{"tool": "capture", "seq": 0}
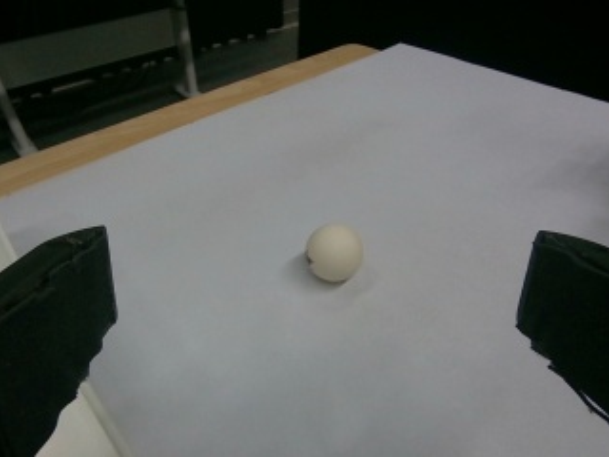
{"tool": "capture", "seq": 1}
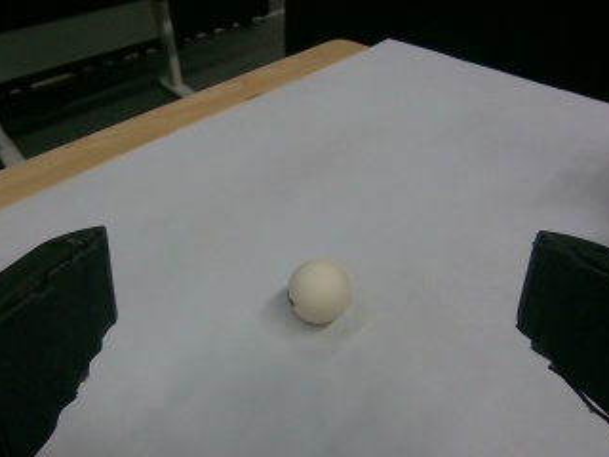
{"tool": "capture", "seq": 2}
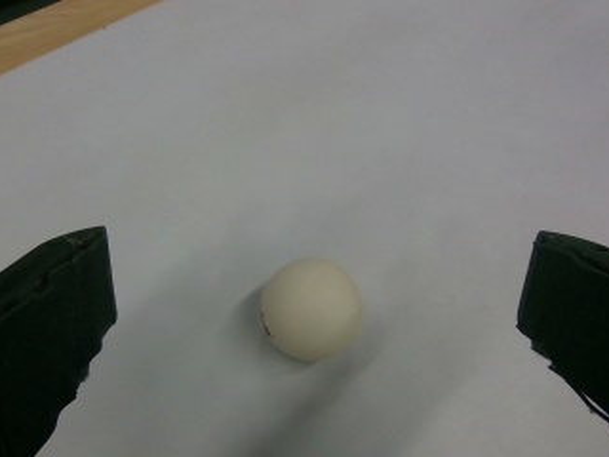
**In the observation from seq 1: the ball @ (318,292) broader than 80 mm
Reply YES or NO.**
NO

